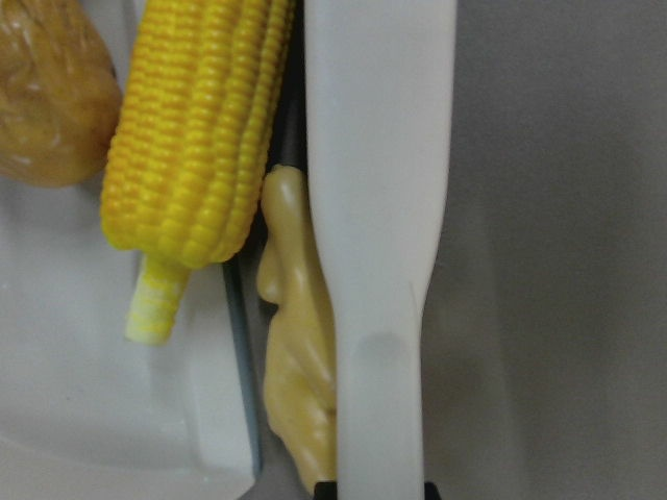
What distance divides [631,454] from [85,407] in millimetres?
212

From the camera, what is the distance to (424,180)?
0.400 feet

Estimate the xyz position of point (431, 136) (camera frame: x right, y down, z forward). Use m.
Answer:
(0.025, -0.028, 0.122)

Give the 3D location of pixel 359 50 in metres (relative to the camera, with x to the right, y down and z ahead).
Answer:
(0.006, -0.048, 0.116)

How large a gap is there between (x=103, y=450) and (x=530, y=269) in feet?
0.610

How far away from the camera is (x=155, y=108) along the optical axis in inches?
5.70

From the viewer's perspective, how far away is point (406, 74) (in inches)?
4.66

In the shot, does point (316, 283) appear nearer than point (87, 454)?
Yes

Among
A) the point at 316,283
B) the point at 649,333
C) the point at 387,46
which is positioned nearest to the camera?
the point at 387,46

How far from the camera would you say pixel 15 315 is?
0.205 meters

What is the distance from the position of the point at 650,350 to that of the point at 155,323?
0.557 ft

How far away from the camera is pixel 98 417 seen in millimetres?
201

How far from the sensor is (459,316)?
177 millimetres

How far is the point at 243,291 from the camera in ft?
0.621

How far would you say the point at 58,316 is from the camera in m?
0.202

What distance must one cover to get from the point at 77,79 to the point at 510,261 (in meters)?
0.160

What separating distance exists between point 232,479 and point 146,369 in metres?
0.057

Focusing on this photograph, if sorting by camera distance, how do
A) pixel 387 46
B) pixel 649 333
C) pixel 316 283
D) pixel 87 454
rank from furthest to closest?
1. pixel 87 454
2. pixel 649 333
3. pixel 316 283
4. pixel 387 46

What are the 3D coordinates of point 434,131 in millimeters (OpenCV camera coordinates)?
(25, -30, 122)

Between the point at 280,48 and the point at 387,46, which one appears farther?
the point at 280,48

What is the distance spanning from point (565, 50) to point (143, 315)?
169 millimetres

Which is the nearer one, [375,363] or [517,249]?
[375,363]

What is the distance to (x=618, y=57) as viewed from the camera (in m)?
0.162
